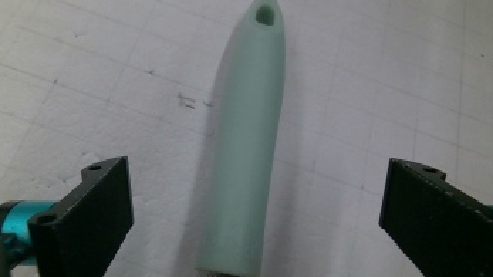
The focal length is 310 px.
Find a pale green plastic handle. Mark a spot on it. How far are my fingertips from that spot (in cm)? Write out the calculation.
Where the fingertips would meet: pixel (254, 175), depth ≈ 11.2 cm
Pale green plastic handle: pixel (230, 250), depth ≈ 9.4 cm
Forward = object depth − fingertip depth = 9.4 − 11.2 = -1.8 cm
Right of the fingertips ≈ -0.9 cm
Down from the fingertips ≈ 2.2 cm
Distance = √(forward² + right² + down²) = √((-1.8)² + (-0.9)² + 2.2²) = 3.0 cm
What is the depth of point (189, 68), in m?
0.143
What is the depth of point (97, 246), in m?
0.074
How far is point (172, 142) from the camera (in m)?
0.131
